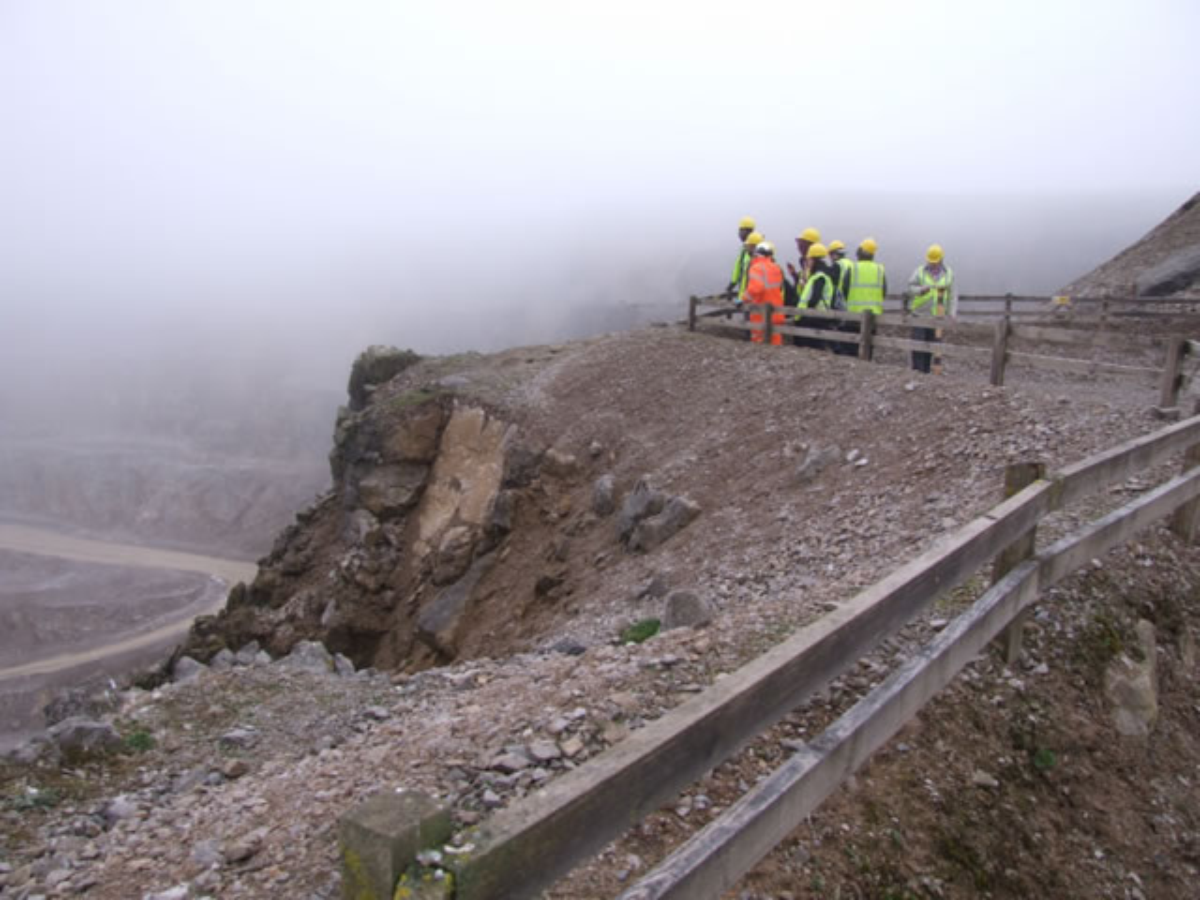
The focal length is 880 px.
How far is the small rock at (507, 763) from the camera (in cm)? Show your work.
Edges: (490, 765), (529, 760)
Actual span ≈ 20.9 cm
Span in the image = sqrt((529 - 490)^2 + (765 - 760)^2) = 39 px
Distance = focal length * actual span / span in the image = 880 * 20.9 / 39 = 471.6 cm
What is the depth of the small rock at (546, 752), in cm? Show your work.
Edges: (526, 750), (560, 750)
Actual span ≈ 17.9 cm
Span in the image = 560 - 526 = 34 px
Distance = focal length * actual span / span in the image = 880 * 17.9 / 34 = 463.3 cm
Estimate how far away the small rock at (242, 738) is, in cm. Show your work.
Edges: (221, 736), (257, 736)
Actual span ≈ 32.7 cm
Span in the image = 257 - 221 = 36 px
Distance = focal length * actual span / span in the image = 880 * 32.7 / 36 = 799.3 cm
